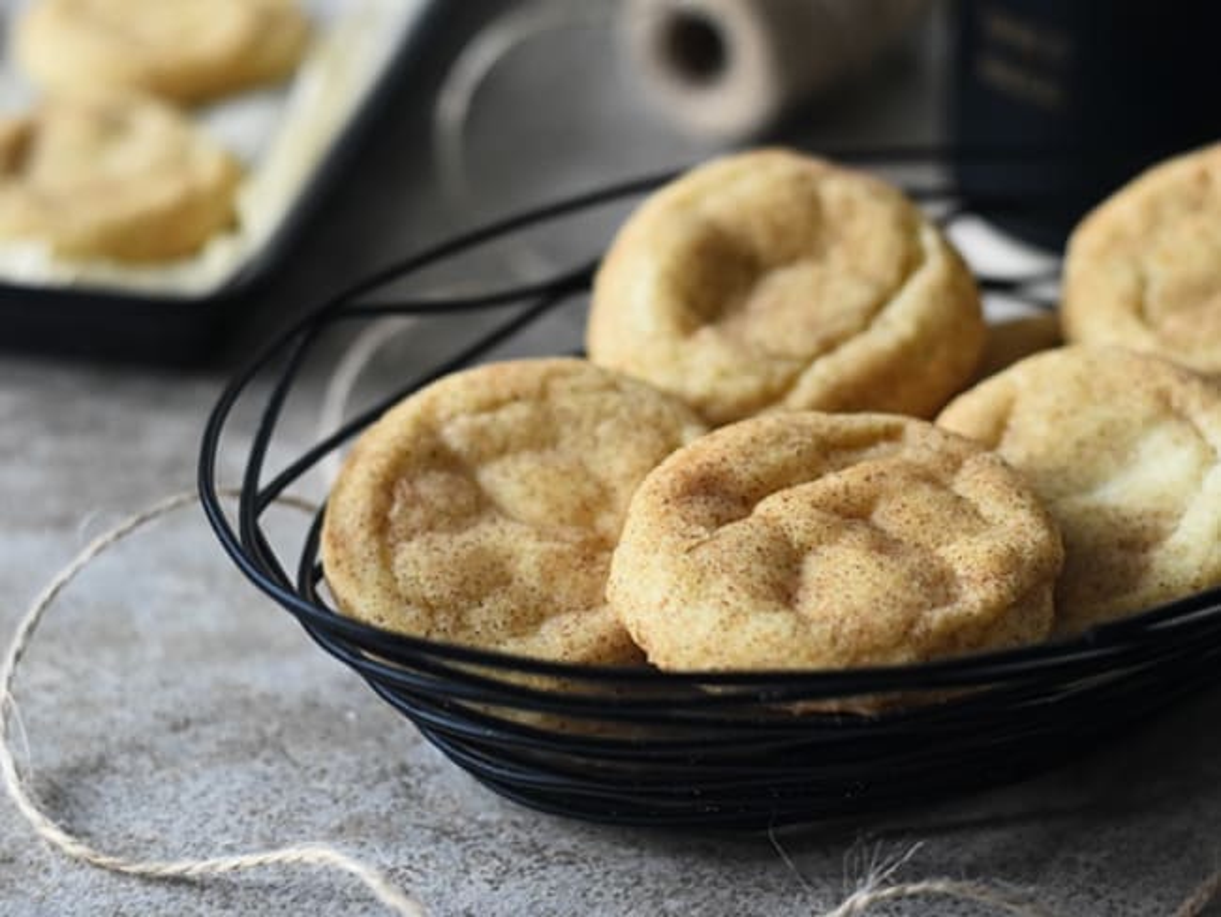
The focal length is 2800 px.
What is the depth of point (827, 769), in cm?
46.0
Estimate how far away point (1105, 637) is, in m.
0.45
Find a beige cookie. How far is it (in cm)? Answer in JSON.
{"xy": [833, 547], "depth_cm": 46.3}
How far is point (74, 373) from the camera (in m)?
0.67
